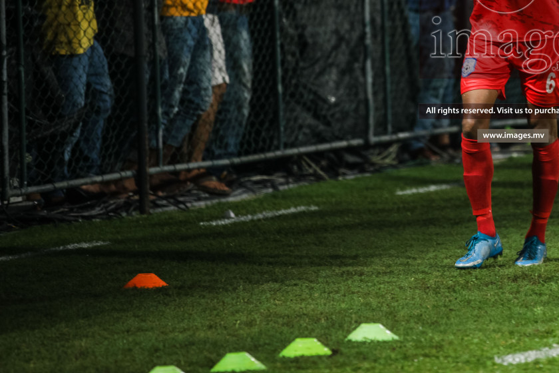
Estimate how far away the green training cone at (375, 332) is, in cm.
1200.8
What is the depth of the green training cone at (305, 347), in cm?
1150.8
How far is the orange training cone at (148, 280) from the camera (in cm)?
1477.3
